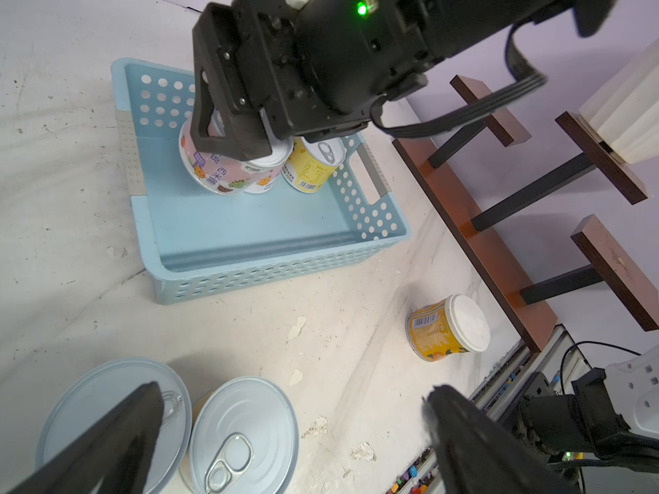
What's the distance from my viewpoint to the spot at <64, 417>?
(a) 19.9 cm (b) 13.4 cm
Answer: b
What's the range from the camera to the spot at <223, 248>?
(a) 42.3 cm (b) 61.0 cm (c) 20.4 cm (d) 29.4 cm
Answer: d
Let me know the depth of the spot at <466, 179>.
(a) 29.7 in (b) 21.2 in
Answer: a
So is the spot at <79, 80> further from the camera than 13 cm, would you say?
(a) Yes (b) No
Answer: a
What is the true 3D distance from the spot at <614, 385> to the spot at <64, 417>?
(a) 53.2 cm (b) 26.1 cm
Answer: a
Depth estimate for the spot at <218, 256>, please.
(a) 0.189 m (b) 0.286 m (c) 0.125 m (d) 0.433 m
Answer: b
